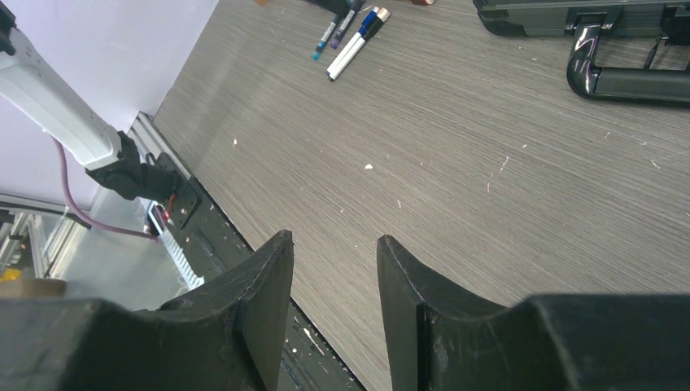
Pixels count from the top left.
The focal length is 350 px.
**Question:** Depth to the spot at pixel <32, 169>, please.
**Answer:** 30.5 in.

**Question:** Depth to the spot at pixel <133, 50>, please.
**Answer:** 30.7 in.

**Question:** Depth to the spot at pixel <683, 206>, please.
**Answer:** 10.2 in.

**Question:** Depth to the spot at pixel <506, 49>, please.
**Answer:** 14.4 in.

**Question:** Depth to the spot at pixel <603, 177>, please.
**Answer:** 11.4 in.

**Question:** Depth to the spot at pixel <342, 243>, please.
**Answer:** 16.7 in.

